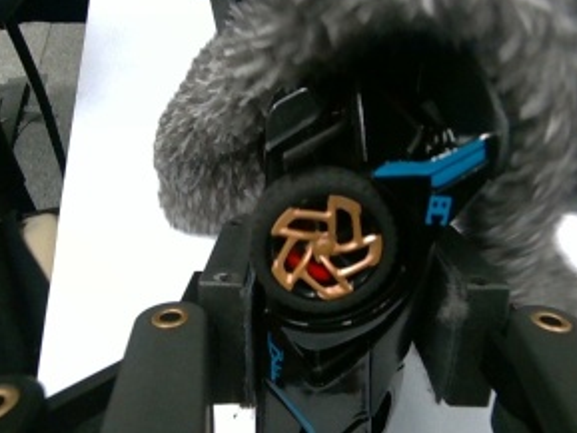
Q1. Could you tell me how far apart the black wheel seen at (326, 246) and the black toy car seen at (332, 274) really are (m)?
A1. 0.005 m

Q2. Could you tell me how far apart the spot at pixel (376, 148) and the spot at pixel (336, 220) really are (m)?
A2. 0.014 m

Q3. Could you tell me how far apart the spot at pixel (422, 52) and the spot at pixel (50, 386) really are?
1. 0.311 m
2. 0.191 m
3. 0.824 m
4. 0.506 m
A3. 2. 0.191 m

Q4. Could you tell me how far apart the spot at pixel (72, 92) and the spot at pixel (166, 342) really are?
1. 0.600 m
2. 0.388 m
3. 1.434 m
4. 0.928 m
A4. 3. 1.434 m

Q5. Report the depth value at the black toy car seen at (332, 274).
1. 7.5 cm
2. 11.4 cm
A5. 1. 7.5 cm

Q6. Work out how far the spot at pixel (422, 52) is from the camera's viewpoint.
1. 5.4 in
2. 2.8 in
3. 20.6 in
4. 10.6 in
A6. 2. 2.8 in

